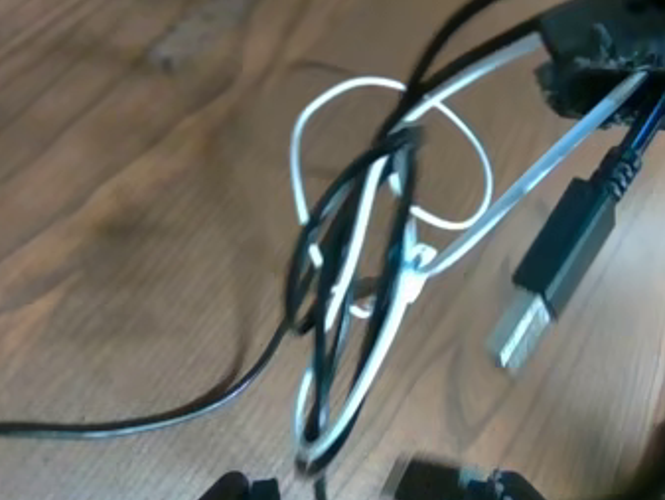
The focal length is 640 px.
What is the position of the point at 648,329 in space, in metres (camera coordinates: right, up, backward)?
(0.248, -0.062, -0.485)

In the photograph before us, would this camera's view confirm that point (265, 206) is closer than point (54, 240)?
No

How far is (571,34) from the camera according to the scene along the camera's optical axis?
0.120 metres

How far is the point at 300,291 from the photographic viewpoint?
32.7 cm

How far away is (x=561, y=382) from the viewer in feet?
1.380

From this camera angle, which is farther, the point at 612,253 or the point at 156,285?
the point at 612,253

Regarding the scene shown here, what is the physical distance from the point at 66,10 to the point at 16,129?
0.063 metres

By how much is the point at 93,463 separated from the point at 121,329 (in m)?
0.056

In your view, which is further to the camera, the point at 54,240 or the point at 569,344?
the point at 569,344

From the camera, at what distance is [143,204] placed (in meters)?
0.300

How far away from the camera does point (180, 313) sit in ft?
0.975

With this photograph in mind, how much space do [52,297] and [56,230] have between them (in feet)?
0.094

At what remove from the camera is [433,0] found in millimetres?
434

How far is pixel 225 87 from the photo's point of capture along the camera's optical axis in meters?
0.336

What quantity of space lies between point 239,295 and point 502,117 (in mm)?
239

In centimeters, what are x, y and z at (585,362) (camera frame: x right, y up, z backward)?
(17.8, -7.9, -43.7)

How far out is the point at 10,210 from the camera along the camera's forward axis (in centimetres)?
27.0
